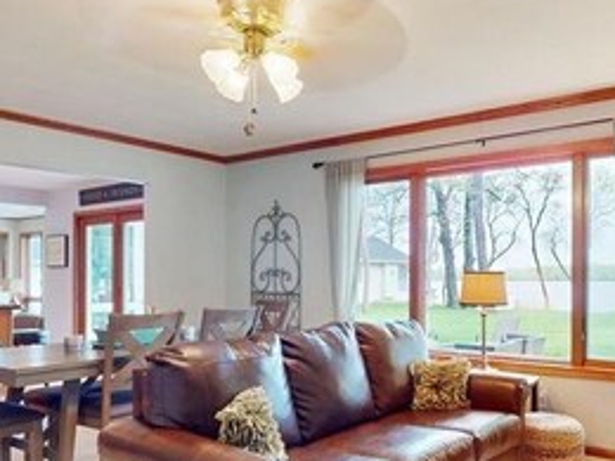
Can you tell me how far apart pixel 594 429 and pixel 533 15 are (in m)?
2.67

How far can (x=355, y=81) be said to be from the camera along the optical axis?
12.8ft

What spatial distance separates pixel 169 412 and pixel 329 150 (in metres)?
3.44

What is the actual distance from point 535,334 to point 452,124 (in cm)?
174

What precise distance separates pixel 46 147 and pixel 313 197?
7.00 ft

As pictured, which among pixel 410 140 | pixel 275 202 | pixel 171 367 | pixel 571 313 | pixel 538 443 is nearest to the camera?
pixel 171 367

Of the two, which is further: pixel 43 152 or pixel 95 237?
pixel 95 237

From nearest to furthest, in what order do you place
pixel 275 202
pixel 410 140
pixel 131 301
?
pixel 410 140 < pixel 275 202 < pixel 131 301

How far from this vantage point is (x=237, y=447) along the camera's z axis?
2.24 meters

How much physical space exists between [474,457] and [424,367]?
2.55 ft

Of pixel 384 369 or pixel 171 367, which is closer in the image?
pixel 171 367

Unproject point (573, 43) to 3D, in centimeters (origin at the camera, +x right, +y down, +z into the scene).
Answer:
(142, -98, 307)

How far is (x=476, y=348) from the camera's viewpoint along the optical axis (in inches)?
177

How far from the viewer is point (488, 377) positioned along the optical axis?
343 cm

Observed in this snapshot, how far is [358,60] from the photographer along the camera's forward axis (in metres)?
3.51

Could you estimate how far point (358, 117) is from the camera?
4.76 m

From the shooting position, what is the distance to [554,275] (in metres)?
4.10

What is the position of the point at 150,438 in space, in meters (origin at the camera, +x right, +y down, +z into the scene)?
(-0.58, 0.81, 2.42)

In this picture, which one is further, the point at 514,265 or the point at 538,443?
the point at 514,265

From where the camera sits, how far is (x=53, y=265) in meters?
8.75

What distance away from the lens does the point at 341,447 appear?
267 centimetres

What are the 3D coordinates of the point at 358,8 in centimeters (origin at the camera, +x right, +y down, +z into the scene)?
(26, -100, 284)

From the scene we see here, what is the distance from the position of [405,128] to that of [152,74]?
6.42 feet
